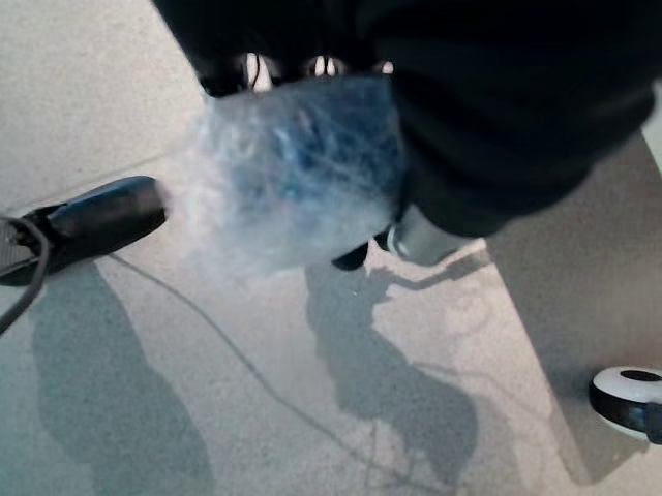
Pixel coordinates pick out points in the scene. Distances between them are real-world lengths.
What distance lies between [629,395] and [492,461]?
0.195 m

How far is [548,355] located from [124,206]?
2.014 ft

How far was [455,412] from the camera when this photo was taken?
453 mm

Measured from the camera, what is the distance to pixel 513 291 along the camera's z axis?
49.0 centimetres

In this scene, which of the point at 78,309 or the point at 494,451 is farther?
the point at 494,451

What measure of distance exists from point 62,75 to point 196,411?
45.6 cm

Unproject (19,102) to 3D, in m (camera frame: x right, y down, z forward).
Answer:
(-0.395, -0.203, 0.400)

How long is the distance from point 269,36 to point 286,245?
0.053 m

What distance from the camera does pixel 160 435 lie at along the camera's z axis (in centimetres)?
38.2

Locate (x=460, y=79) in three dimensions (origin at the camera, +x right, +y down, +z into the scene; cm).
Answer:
(2.3, -3.5, 6.2)

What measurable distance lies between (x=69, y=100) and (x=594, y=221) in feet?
2.559

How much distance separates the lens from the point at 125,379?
0.382 meters

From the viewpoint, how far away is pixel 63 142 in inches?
15.90

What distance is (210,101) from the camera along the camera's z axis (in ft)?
0.342

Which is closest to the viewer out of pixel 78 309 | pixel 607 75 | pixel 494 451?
pixel 607 75

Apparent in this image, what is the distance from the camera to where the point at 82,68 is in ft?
1.374

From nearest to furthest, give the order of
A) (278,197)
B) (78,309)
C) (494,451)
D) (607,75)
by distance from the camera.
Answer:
(607,75)
(278,197)
(78,309)
(494,451)

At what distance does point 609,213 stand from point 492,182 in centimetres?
61.7

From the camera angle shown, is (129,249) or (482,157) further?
(129,249)

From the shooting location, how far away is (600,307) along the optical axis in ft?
1.686

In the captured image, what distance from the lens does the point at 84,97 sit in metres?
0.415

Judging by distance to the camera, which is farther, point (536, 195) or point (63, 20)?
point (63, 20)

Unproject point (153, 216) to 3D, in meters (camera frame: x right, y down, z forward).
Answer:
(-0.226, -0.061, 0.402)
